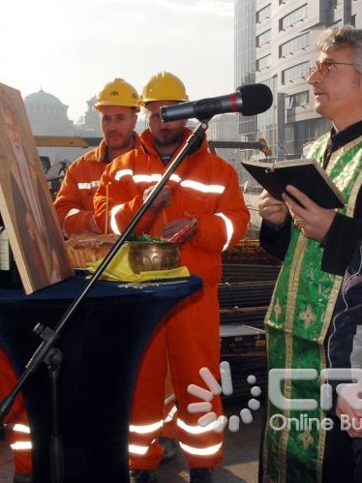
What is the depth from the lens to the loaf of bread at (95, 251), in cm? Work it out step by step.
Edges: (65, 243), (118, 236)
True span across the line of sight: about 24.1 cm
Span in pixels = sqrt((118 - 65)^2 + (243 - 236)^2) = 53 px
Focal length: about 690 px
Depth = focal length * true span / span in pixels = 690 * 24.1 / 53 = 313.8 cm
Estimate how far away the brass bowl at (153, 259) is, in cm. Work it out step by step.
Edges: (128, 257), (179, 255)
True span across the line of sight: about 20.2 cm
Span in pixels = sqrt((179 - 128)^2 + (257 - 255)^2) = 51 px
Depth = focal length * true span / span in pixels = 690 * 20.2 / 51 = 273.3 cm
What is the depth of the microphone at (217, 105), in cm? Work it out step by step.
Edges: (161, 112), (272, 96)
True span across the line of sight: about 39.1 cm
Span in pixels = sqrt((272 - 161)^2 + (112 - 96)^2) = 112 px
Depth = focal length * true span / span in pixels = 690 * 39.1 / 112 = 240.9 cm
